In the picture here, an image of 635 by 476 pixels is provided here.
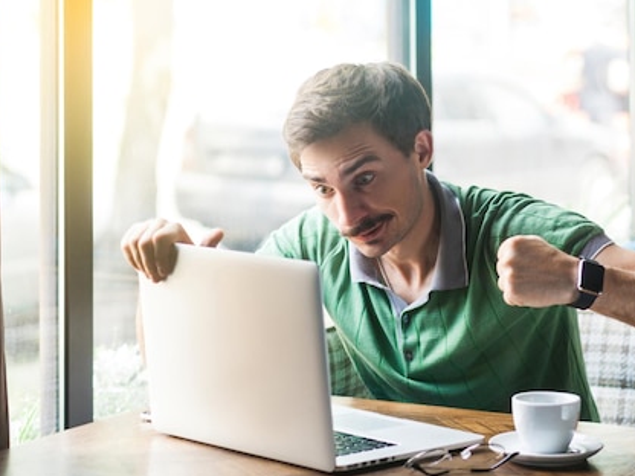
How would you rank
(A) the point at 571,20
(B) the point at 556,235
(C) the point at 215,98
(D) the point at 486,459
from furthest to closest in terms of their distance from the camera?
1. (A) the point at 571,20
2. (C) the point at 215,98
3. (B) the point at 556,235
4. (D) the point at 486,459

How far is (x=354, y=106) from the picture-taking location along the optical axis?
2286 millimetres

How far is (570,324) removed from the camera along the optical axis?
2355mm

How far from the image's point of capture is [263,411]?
1781mm

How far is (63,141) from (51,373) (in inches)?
16.2

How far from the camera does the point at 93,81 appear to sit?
245 centimetres

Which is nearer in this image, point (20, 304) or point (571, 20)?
point (20, 304)

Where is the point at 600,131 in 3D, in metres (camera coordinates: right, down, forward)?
(0.89, -0.33, 4.20)

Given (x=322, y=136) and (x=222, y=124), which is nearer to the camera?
(x=322, y=136)

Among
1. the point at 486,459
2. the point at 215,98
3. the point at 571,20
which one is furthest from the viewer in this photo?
the point at 571,20

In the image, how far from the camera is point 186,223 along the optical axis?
267cm

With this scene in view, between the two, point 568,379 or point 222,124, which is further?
point 222,124

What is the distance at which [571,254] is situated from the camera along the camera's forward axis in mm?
2221

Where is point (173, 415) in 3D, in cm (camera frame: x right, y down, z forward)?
(-21, 26, 195)

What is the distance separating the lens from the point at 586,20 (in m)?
4.15

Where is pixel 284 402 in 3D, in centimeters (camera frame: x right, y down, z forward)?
(-4, 21, 174)

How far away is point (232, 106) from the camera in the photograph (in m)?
2.81

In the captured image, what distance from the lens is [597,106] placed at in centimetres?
417

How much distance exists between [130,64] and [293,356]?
1011mm

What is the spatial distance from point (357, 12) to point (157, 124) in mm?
760

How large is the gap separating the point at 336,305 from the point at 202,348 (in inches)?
24.6

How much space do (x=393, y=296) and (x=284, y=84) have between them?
0.77 m

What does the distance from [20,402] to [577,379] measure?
0.98 m
